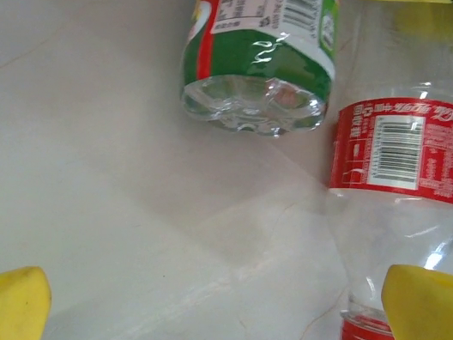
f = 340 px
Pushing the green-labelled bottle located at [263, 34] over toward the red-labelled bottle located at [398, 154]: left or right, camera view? right
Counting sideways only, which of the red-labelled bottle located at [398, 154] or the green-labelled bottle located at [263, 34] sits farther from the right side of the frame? the green-labelled bottle
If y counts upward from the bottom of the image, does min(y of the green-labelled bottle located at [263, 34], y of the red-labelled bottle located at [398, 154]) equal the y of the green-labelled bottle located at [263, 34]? no
